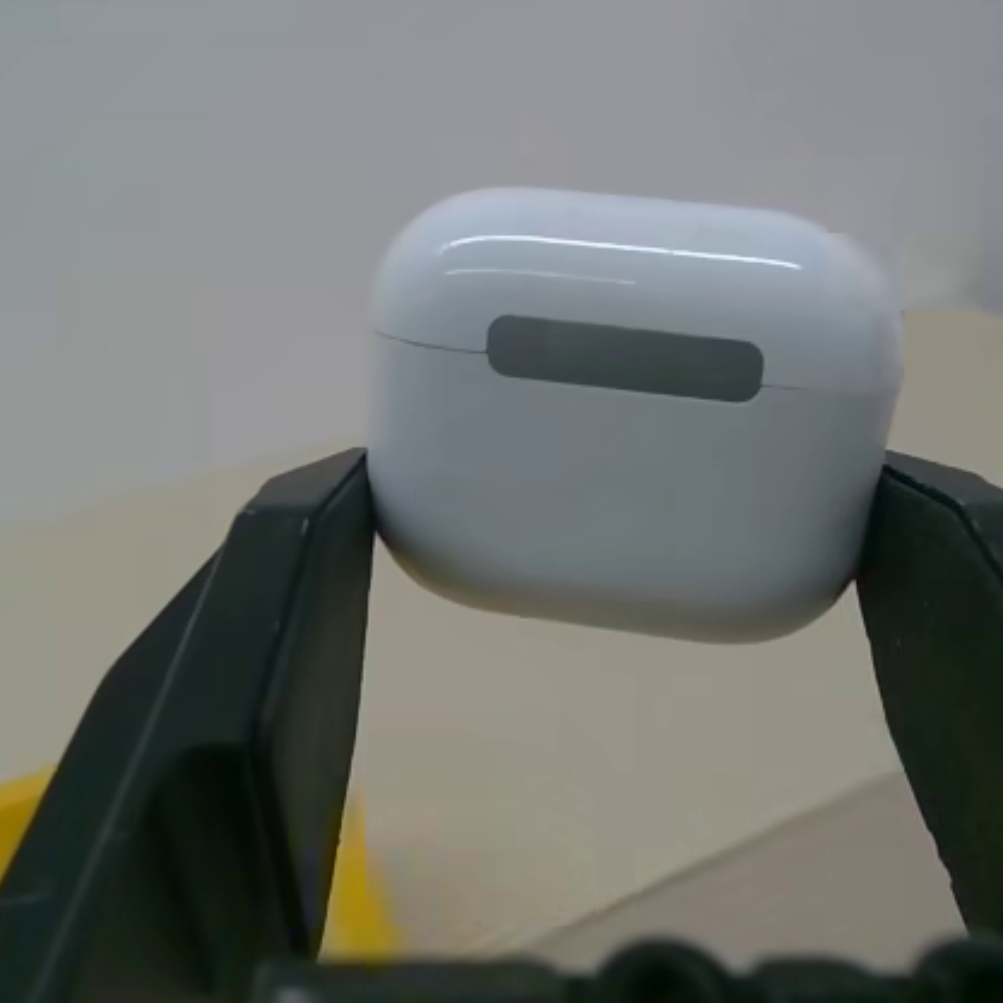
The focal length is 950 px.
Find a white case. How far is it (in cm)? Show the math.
Pixel: (633, 395)
Edge pixels: (373, 389), (883, 440)
Apparent span = √((883 − 373)² + (440 − 389)²) = 513 px
Real span ≈ 4.7 cm
Depth = focal length × real span / apparent span = 950 × 4.7 / 513 = 8.7 cm
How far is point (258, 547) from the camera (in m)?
0.07
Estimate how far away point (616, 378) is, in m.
0.09
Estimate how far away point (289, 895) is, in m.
0.07
